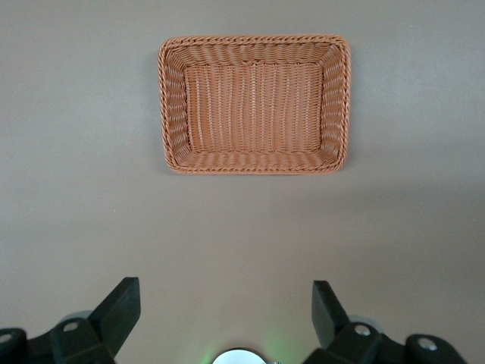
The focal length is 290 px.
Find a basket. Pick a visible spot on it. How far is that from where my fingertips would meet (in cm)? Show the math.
Where the fingertips would meet: at (226, 296), depth: about 16.4 cm
Basket: at (253, 104), depth: about 58.9 cm
Ahead = object depth - fingertip depth = 58.9 - 16.4 = 42.5 cm
Right of the fingertips: about 2.8 cm
Down from the fingertips: about -22.5 cm
Straight-line distance = sqrt(ahead^2 + right^2 + down^2) = sqrt(42.5^2 + 2.8^2 + (-22.5)^2) = 48.2 cm
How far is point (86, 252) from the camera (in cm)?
67.2
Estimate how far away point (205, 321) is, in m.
0.696
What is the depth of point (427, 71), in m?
0.570
